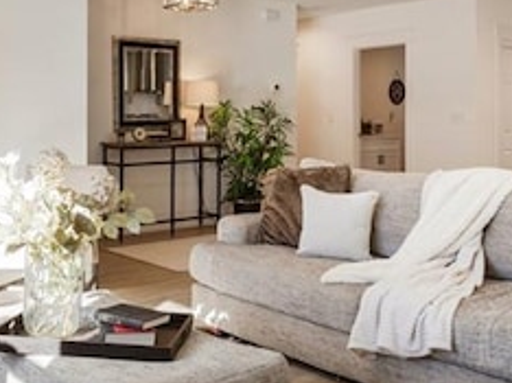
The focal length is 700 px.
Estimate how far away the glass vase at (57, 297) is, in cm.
232.0
